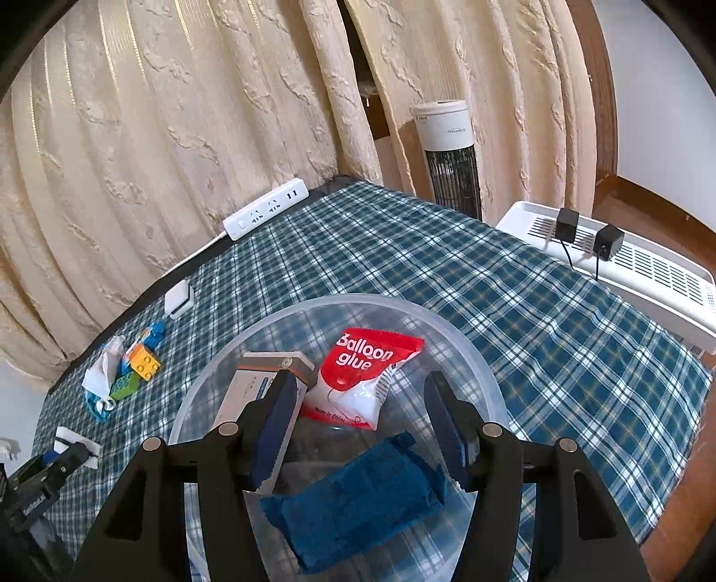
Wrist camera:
(1) Would you say the spot at 396,475 is behind the white box at 251,389, depth-wise, from the camera's view?
Solution: No
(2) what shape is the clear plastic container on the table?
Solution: it's round, like a wide bowl.
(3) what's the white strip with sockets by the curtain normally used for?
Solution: it's for plugging in several electrical devices at once.
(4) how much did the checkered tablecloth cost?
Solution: i can't tell its price from the photo.
